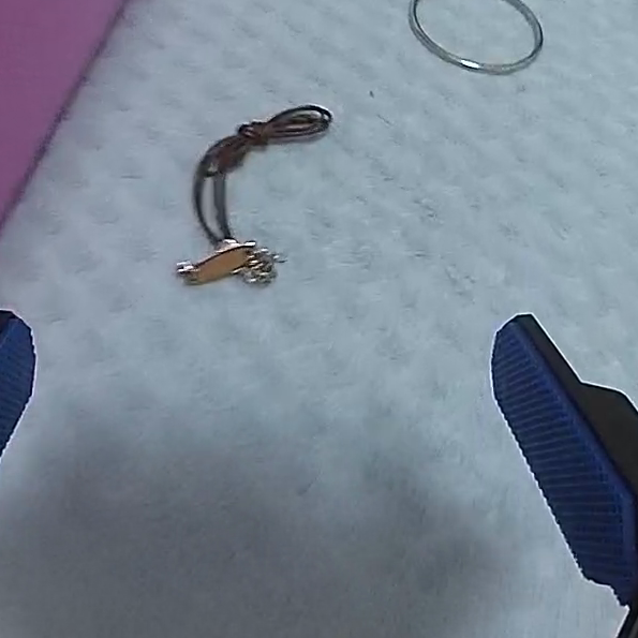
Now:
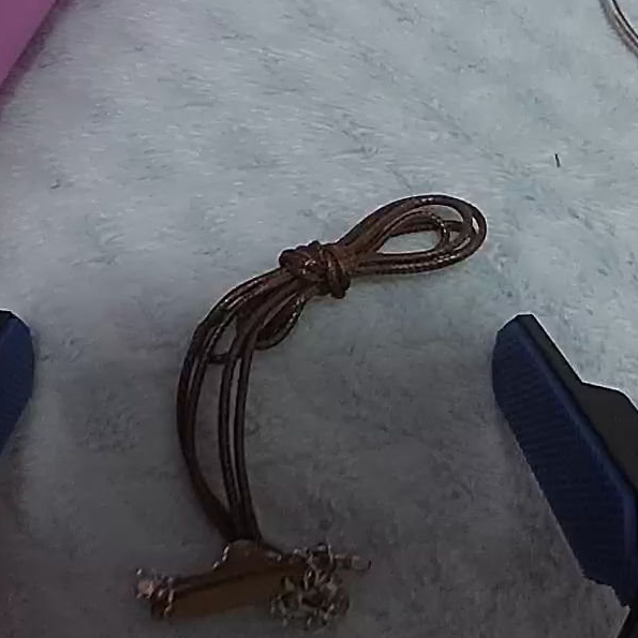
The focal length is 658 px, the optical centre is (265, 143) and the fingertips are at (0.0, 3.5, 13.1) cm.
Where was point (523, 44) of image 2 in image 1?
[359, 40]
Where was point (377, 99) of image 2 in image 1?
[281, 70]
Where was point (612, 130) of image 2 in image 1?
[406, 82]
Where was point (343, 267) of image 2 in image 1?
[266, 132]
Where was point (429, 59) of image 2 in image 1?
[308, 51]
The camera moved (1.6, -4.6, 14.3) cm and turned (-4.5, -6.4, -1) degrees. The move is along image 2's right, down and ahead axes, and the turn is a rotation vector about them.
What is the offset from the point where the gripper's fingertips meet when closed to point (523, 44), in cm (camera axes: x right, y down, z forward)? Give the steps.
Match in image 1: (359, 40)
Lens distortion: too large to triangulate
Depth by eye ≈ 15.3 cm
Right of the camera ≈ 6.4 cm
Down from the camera ≈ -2.5 cm
From the fingertips = (right, down, depth) - fingertips = (6.4, -2.5, 15.3) - (0.0, 3.5, 13.1) = (6.4, -6.0, 2.2) cm
Between the fingers? no
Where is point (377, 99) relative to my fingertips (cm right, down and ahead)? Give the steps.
Match in image 1: (281, 70)
Lens distortion: small
Without the rotation = (281, 70) rotated by (4.5, 6.4, 1) degrees = (357, 17)
Parallax in y = 17 - 99 = -82 px
Pixels from centre = 17 - 143 = -126 px
Depth = (focal length * move down - pixels from centre * move ahead) / parallax = (658 * (-4.6) - (-126) * 14.3) / (-82) = (-3026.8 - (-1801.8)) / (-82) = -1225 / (-82) = 14.9 cm
Right of the camera = (x - centre x) * depth / focal length = (377 - 265) * 14.9 / 658 = 2.5 cm
Down from the camera = (y - centre y) * depth / focal length = (99 - 143) * 14.9 / 658 = -1.0 cm
From the fingertips = (right, down, depth) - fingertips = (2.5, -1.0, 14.9) - (0.0, 3.5, 13.1) = (2.5, -4.5, 1.8) cm
Between the fingers? no
